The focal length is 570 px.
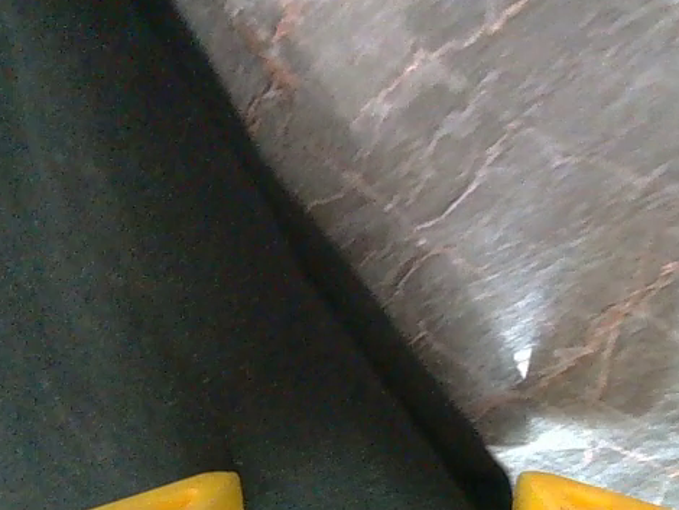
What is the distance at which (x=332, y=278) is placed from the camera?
100 millimetres

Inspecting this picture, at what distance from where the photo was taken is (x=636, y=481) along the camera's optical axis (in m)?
0.098

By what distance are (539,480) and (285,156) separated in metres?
0.064

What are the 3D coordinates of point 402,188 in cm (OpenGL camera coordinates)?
(1.0, 1.0, -8.9)

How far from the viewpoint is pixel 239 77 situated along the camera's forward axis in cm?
9.0

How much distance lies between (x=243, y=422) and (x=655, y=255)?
7.9cm

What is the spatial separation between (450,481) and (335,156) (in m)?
0.064

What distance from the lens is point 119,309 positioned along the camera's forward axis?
0.111 meters

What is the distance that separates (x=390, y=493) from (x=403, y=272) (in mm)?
44

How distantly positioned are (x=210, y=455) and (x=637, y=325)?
0.280 ft

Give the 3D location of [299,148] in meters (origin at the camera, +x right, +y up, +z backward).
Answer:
(-0.006, 0.017, -0.092)

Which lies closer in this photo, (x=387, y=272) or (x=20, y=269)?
(x=387, y=272)

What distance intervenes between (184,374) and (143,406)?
1.5 cm

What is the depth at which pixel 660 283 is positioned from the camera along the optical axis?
0.266 ft

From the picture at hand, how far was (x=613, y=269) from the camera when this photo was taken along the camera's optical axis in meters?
0.083

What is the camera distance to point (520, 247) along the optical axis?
3.40 inches

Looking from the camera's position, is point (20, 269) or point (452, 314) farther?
point (20, 269)

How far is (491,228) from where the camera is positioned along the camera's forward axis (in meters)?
0.087

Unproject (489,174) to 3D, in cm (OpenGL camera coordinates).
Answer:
(2.2, 1.2, -8.3)

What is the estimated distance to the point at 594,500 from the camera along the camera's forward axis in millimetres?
75
